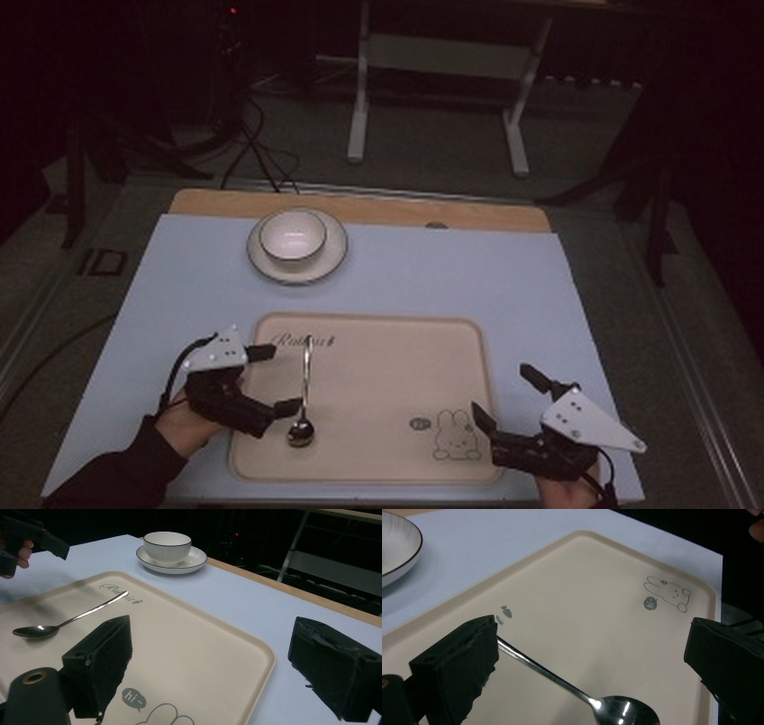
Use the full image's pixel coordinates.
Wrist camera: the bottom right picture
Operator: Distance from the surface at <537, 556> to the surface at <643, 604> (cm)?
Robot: Just about 16.9 cm.
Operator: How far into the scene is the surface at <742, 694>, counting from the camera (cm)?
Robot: Close to 6.4 cm.
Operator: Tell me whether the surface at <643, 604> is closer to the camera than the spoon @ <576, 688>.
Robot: No
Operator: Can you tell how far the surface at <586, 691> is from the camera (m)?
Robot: The depth is 0.172 m.
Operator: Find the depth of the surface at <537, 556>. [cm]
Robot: Its depth is about 29.4 cm.
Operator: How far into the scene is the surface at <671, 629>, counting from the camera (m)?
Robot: I'd estimate 0.249 m.
